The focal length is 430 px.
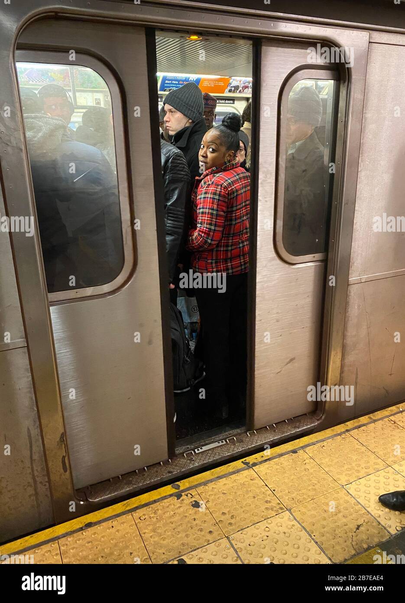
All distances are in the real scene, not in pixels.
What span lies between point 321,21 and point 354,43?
0.24 meters

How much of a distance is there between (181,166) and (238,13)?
0.86m

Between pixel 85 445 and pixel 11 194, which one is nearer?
pixel 11 194

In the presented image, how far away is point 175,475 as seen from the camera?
2537 millimetres

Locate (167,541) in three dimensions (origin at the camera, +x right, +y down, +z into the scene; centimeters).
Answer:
(-18, 120, 215)

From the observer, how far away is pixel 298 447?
2826mm

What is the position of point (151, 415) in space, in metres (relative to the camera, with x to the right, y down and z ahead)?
(-0.29, 0.66, 2.47)

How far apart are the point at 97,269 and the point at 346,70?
67.8 inches

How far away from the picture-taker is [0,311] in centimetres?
187

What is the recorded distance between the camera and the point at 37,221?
1.84 m

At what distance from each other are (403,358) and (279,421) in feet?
3.52

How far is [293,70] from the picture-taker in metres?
2.28

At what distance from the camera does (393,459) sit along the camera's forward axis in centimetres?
270

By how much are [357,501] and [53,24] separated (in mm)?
2743

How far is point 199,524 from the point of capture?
225cm

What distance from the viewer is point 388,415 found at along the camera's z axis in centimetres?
315

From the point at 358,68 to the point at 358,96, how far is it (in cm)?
14

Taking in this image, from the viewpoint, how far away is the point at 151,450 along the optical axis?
255 centimetres

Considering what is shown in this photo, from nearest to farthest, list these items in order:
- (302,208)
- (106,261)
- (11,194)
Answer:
1. (11,194)
2. (106,261)
3. (302,208)

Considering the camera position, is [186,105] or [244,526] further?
[186,105]

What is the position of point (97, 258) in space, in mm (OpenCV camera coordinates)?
(-511, -208, 2092)

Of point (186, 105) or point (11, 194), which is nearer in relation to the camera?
point (11, 194)

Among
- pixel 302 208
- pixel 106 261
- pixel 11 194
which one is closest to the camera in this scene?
pixel 11 194
